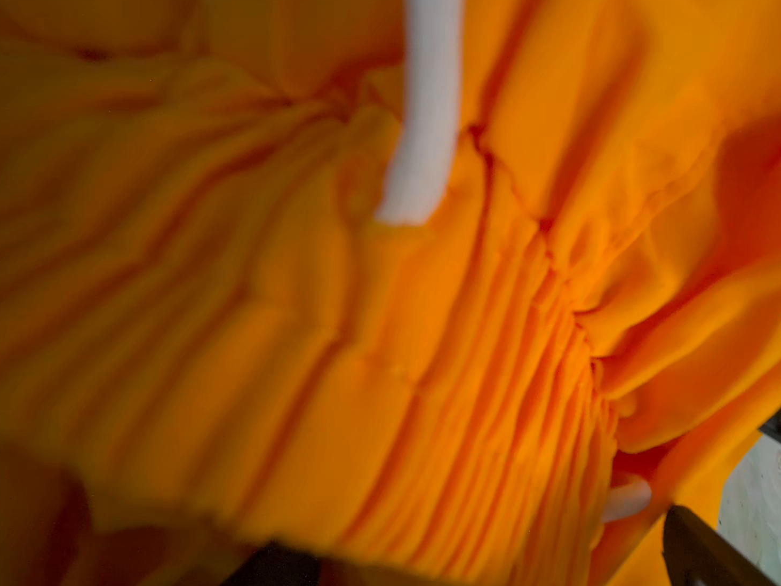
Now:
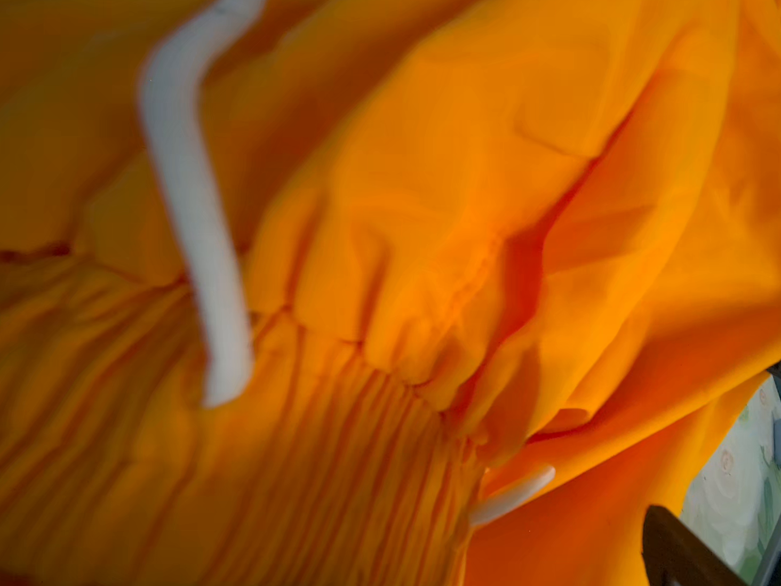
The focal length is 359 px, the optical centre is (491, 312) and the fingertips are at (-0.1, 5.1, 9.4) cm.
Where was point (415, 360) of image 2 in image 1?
[590, 274]
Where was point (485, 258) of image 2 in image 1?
[704, 151]
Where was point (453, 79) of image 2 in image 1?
out of view
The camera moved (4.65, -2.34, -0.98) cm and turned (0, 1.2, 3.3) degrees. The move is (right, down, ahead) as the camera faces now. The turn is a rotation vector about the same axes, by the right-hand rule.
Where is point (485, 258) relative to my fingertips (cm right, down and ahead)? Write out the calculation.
Same point in image 1: (704, 151)
Lens distortion: small
Corrected for the turn = (704, 151) rotated by (0, -1.2, -3.3) degrees = (685, 141)
Disparity in x = 685 - 485 = 200 px
Pixels from centre = 685 - 491 = 194 px
Depth = (focal length * move right - pixels from centre * move ahead) / disparity = (359 * 4.65 - 194 * (-0.98)) / 200 = (1669.35 - (-190.12)) / 200 = 1859.47 / 200 = 9.3 cm
Right of the camera = (x - centre x) * depth / focal length = (485 - 491) * 9.3 / 359 = -0.2 cm
Down from the camera = (y - centre y) * depth / focal length = (258 - 312) * 9.3 / 359 = -1.4 cm
From the fingertips = (right, down, depth) - fingertips = (-0.2, -1.4, 9.3) - (-0.1, 5.1, 9.4) = (-0.1, -6.5, -0.1) cm
If I closed now, would that point be between the fingertips? no
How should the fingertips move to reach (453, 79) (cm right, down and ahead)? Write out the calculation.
Same point in image 1: out of view, so can't triangulate
Depth by eye: about 7.7 cm
Right of the camera: about -0.8 cm
Down from the camera: about -4.7 cm
From the fingertips = (right, down, depth) - fingertips = (-0.8, -4.7, 7.7) - (-0.1, 5.1, 9.4) = (-0.7, -9.8, -1.7) cm
If I closed now, would that point be between the fingertips? no
